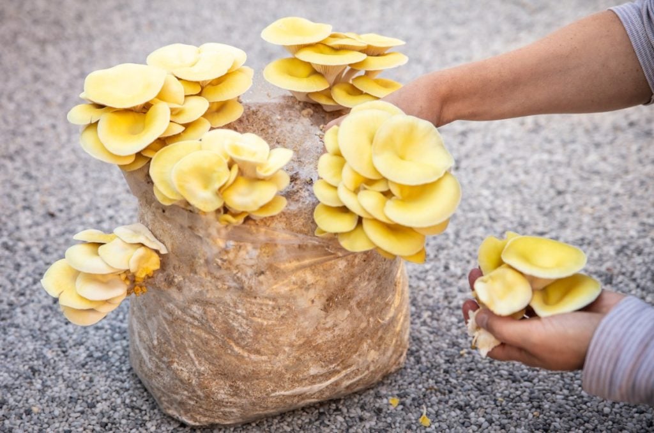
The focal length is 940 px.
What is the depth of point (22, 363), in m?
1.291
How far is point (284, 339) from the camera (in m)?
1.082
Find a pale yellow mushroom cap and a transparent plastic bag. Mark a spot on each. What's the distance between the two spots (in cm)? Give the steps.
Pale yellow mushroom cap: at (543, 257), depth: about 95.3 cm
Transparent plastic bag: at (262, 299), depth: about 104.8 cm
Gap across the image: about 29.7 cm
Depth gap = 104.8 - 95.3 = 9.5 cm
Total distance = sqrt(gap across the image^2 + depth gap^2) = sqrt(29.7^2 + 9.5^2) = 31.2 cm
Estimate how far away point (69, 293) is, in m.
1.006
